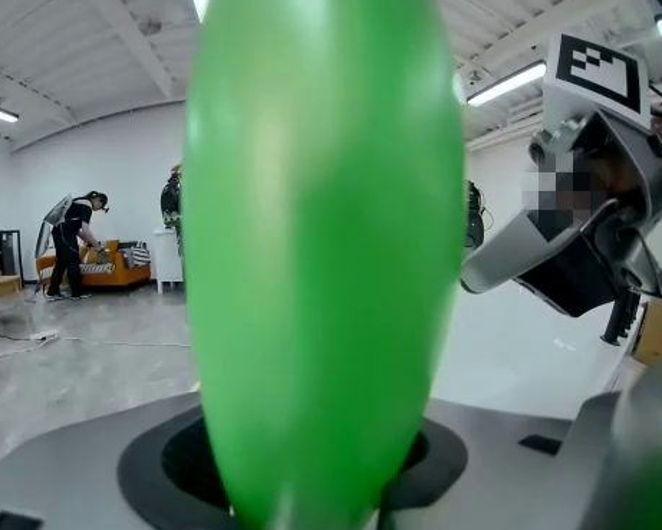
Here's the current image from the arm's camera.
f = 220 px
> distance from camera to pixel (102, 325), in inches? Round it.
43 in
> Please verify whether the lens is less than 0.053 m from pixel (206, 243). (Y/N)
N
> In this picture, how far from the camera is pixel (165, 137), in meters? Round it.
2.29 m
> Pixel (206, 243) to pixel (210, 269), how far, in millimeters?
12 mm
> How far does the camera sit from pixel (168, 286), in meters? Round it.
2.35 m
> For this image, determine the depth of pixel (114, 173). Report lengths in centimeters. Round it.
207 cm
